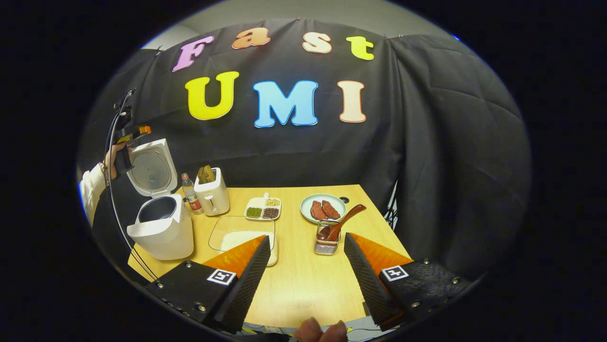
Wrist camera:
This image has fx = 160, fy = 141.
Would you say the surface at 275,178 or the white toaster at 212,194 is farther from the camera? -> The surface at 275,178
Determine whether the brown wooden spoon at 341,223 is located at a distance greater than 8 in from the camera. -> Yes
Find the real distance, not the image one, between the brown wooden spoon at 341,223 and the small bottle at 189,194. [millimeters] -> 598 mm
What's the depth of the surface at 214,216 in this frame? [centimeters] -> 56.8 cm
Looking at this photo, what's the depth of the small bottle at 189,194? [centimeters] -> 50.3 cm
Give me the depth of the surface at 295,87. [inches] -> 26.8 in
